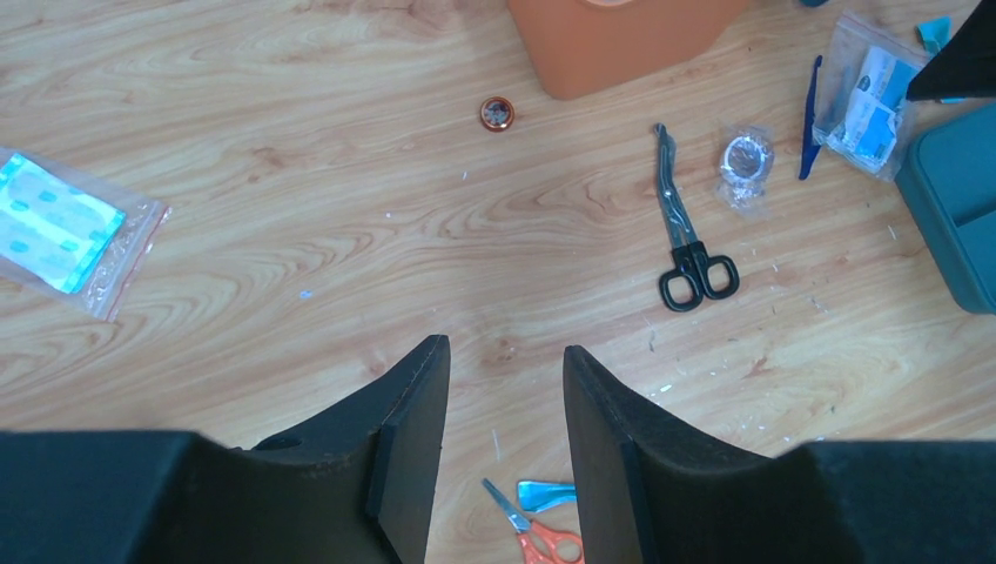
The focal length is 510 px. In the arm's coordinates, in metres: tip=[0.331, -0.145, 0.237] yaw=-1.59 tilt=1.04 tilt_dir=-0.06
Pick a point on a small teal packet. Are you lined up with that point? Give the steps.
Small teal packet: pixel (60, 226)
Where the gripper would land, going straight down: (487, 362)
Offset right in the picture ≈ -0.305 m
Offset up in the picture ≈ 0.088 m
Picture right, in the arm's axes = (cos(yaw), sin(yaw)) = (cos(-1.59), sin(-1.59)) = (-0.019, -1.000)
Picture up, in the arm's axes = (-sin(yaw), cos(yaw)) = (1.000, -0.019)
Move = offset right × picture right + offset up × picture up = -0.305 × (-0.019, -1.000) + 0.088 × (1.000, -0.019) = (0.094, 0.303) m
Target = tip + move = (0.331, -0.145) + (0.094, 0.303) = (0.425, 0.158) m
Distance to move = √(0.094² + 0.303²) = 0.317 m
Lined up (within 0.02 m)? 0.317 ≥ 0.02, so no
